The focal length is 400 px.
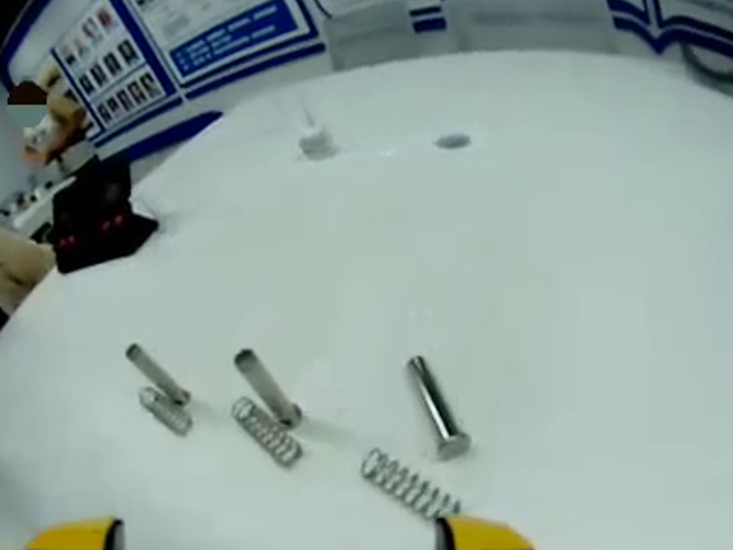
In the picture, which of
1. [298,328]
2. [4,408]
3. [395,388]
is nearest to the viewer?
[395,388]

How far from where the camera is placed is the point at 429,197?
354mm

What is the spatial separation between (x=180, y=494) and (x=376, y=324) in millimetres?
163

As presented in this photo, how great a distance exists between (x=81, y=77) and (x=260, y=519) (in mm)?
3828

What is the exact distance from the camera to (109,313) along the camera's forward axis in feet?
1.21

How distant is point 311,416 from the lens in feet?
0.69

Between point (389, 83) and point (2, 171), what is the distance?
14.430 ft

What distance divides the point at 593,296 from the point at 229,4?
2550mm

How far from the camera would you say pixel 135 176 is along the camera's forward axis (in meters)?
3.32

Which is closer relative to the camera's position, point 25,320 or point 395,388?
point 395,388

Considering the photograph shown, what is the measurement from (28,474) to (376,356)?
319 mm

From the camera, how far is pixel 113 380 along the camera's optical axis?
0.913ft

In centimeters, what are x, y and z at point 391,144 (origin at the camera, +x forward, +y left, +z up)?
(47.3, -3.6, 16.2)

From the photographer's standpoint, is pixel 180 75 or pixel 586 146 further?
pixel 180 75

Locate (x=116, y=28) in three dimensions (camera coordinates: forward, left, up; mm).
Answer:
(2101, 1688, 1983)

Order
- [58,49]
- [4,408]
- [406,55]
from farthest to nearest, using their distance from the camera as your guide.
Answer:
[58,49] → [406,55] → [4,408]

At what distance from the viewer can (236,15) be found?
1959 millimetres

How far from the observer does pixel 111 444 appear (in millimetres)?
224

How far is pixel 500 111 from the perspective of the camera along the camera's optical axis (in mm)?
484

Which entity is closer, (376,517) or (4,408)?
(376,517)

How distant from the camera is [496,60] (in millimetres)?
727

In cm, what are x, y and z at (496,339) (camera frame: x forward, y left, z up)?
(22.0, -7.7, -3.5)
